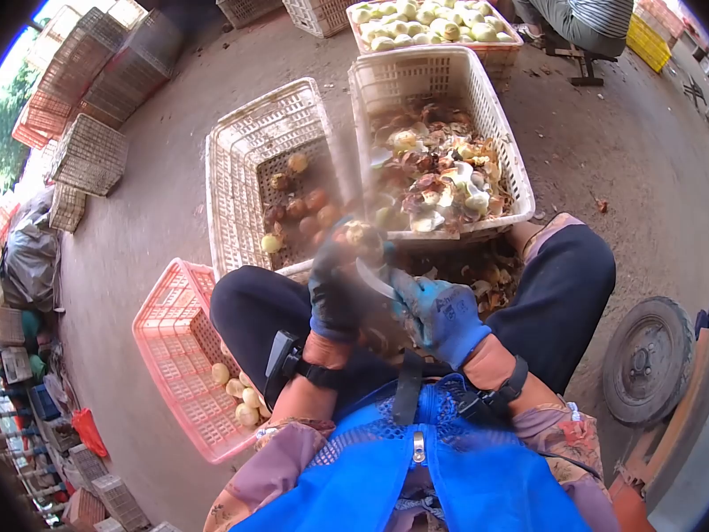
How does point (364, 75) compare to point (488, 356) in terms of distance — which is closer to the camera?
point (488, 356)

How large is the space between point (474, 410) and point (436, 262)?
538 mm

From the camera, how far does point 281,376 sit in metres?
0.347

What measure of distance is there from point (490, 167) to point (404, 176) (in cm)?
19.5

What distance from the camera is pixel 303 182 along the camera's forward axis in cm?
84.7

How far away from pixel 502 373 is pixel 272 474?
0.917ft

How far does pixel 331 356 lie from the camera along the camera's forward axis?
0.353 meters

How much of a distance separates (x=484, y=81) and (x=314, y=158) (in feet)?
1.905

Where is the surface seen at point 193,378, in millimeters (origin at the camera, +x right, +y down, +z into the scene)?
(-537, 368, 736)

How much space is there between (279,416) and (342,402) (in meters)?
0.097

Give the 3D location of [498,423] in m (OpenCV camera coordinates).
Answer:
(0.176, 0.194, 0.261)

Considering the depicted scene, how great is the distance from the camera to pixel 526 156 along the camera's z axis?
2.256ft

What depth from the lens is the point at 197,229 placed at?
92.2 cm

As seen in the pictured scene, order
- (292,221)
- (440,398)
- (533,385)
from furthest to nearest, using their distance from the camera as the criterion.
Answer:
(292,221) → (440,398) → (533,385)

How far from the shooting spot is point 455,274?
28.44 inches

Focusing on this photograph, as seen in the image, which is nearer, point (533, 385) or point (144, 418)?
point (533, 385)

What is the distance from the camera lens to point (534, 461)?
0.165 meters

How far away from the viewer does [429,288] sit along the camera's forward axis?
313 mm

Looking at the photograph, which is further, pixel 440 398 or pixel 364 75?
pixel 364 75

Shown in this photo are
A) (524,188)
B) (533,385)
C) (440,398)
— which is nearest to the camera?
(533,385)

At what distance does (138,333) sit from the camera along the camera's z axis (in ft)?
2.078

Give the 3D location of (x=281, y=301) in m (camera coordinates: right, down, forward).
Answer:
(-0.109, 0.052, 0.394)

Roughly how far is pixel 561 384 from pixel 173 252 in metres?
1.267
